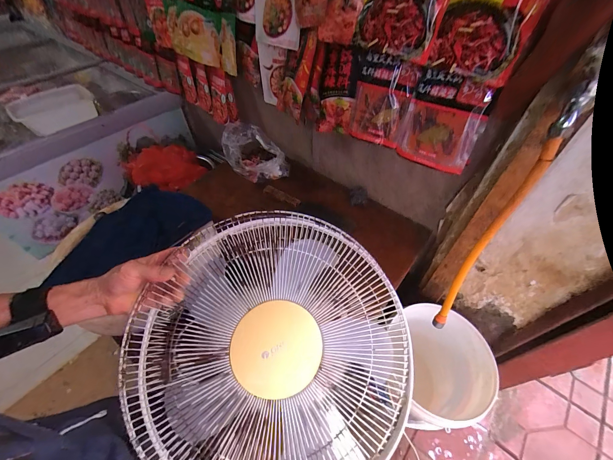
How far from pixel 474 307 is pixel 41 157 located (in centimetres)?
170.2

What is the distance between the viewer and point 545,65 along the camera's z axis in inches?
16.31

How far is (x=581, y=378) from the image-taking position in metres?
0.98

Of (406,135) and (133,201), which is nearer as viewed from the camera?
(406,135)

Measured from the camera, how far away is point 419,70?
1.847 ft

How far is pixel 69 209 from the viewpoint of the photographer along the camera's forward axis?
121.5cm

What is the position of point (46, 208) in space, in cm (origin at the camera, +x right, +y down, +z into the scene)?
(-113.4, -9.3, 115.3)

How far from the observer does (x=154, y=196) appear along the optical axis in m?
0.82

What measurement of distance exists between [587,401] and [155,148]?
1.93 m

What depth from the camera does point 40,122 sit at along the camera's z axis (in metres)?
1.28

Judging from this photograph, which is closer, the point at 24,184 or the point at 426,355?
the point at 426,355

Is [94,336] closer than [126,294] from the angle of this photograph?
No

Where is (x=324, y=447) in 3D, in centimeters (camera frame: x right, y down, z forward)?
(2.4, 28.4, 34.6)

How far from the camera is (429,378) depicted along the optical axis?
0.89 metres

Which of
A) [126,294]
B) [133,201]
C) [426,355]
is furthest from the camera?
[426,355]

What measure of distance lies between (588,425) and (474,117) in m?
1.14

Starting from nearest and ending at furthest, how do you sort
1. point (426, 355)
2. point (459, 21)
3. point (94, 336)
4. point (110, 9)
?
point (459, 21) → point (426, 355) → point (110, 9) → point (94, 336)

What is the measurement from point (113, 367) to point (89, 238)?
0.85m

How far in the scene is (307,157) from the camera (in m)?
1.09

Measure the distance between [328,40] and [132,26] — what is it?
3.599 ft

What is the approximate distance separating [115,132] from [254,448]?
1416 mm

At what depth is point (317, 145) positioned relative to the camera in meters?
0.98

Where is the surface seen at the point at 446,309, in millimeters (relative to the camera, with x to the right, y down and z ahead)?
(290, 165, 547)
